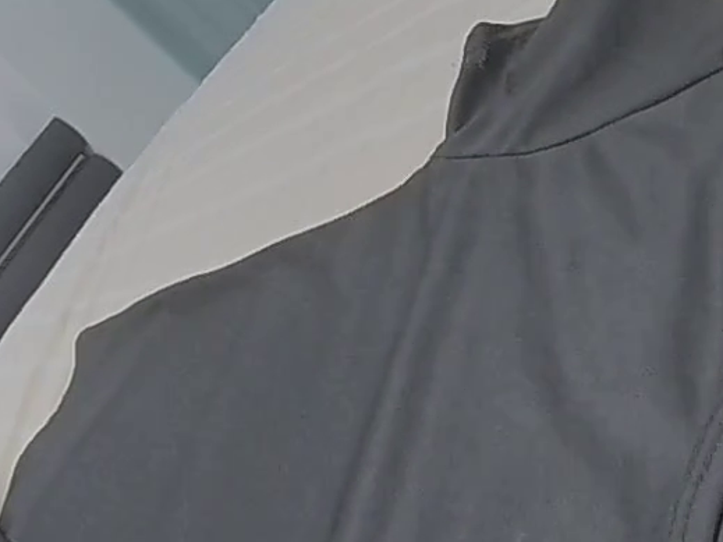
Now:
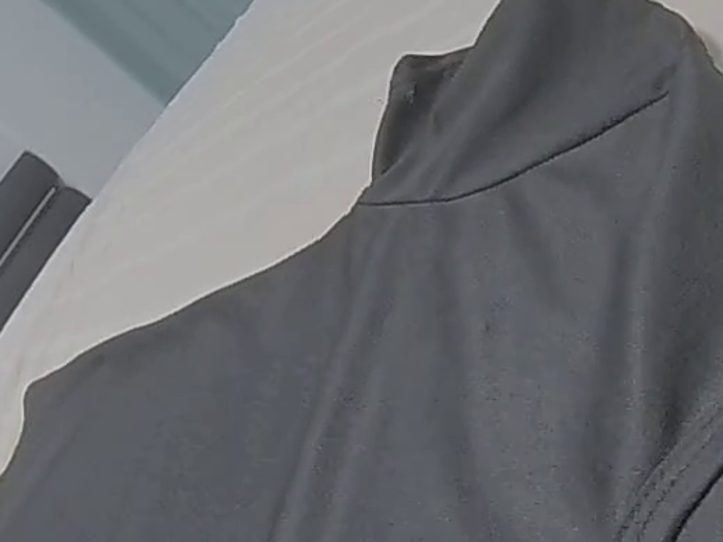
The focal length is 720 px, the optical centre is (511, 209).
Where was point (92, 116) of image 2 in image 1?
[123, 83]
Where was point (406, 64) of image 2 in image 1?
[479, 32]
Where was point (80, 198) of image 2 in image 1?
[110, 165]
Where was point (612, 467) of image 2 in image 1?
[698, 370]
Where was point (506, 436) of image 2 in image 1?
[595, 351]
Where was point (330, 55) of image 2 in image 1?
[387, 26]
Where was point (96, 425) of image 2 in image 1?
[157, 366]
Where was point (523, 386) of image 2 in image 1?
[609, 309]
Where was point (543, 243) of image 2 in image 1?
[623, 188]
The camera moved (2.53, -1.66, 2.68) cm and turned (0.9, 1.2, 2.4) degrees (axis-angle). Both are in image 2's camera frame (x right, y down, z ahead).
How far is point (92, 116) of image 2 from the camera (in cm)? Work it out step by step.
Same point in image 1: (123, 83)
Lens distortion: too large to triangulate
Depth ~ 231.7 cm
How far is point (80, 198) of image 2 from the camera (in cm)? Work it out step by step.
Same point in image 1: (110, 165)
Lens distortion: too large to triangulate
Depth ~ 220.1 cm
